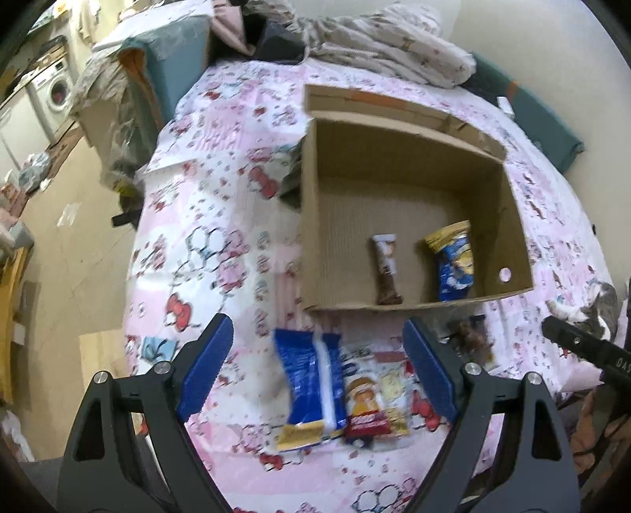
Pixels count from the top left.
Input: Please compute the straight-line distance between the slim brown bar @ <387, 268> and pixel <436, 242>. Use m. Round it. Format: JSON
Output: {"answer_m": 0.08}
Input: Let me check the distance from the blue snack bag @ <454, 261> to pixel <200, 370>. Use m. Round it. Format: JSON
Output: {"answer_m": 0.29}
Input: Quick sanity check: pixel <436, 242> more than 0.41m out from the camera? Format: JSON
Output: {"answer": false}
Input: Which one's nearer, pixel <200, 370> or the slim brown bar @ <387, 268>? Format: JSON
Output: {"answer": "pixel <200, 370>"}
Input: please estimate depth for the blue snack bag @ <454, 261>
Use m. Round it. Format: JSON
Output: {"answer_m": 0.27}
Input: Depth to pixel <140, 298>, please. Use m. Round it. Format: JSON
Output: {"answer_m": 0.24}
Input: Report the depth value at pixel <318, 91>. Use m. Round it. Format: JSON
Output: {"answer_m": 0.34}
